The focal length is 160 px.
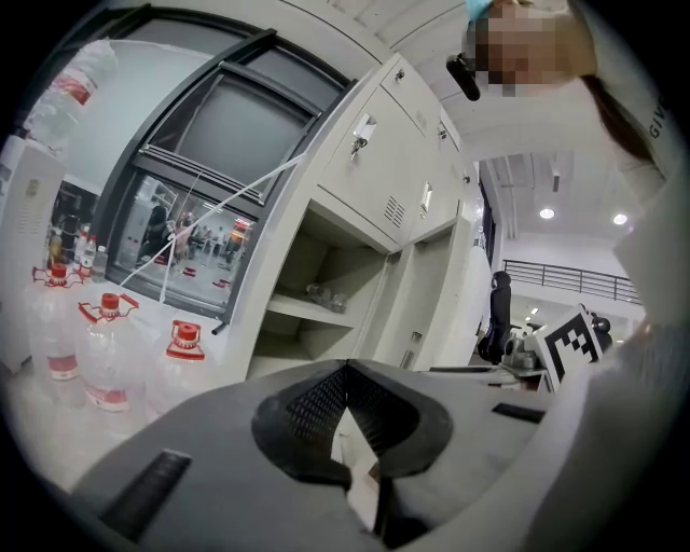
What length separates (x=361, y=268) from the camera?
517 millimetres

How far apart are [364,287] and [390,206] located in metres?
0.238

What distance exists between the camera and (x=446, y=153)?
561 millimetres

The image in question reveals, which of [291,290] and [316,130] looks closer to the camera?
[291,290]

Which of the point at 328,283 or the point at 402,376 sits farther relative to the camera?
the point at 328,283

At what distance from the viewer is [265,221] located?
838mm

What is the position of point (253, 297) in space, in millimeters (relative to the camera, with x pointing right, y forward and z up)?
(-154, 249, -35)

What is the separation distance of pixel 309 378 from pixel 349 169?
14.61 inches

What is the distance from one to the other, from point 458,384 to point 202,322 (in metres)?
1.012

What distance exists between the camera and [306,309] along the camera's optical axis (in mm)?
370

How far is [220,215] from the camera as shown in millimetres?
761

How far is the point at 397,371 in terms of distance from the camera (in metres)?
0.088

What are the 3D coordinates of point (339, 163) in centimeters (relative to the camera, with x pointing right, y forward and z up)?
(-1.5, 29.8, 23.4)

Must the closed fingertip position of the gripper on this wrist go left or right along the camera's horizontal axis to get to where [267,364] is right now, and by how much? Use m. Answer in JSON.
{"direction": "left", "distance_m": 0.248}

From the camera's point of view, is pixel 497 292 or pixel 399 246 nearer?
pixel 399 246

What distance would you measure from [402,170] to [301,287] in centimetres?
59.3

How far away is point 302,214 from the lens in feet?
0.904

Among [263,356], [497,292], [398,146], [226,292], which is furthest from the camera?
[497,292]

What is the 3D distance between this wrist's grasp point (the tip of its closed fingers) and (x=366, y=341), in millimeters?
310

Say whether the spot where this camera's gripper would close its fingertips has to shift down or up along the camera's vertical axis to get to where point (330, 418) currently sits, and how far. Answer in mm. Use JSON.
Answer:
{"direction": "down", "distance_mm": 34}

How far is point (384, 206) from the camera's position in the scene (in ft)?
1.253

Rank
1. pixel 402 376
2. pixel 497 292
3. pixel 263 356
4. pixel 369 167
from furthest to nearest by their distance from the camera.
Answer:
pixel 497 292 > pixel 263 356 > pixel 369 167 > pixel 402 376

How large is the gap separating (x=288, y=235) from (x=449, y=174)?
0.739 meters

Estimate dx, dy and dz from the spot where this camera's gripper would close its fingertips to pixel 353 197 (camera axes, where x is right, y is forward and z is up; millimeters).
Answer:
(6, 219, 222)

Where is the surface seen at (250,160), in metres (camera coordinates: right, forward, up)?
(-0.589, 0.790, 0.715)

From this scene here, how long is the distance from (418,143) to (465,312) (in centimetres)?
83.1

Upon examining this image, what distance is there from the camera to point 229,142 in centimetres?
70.9
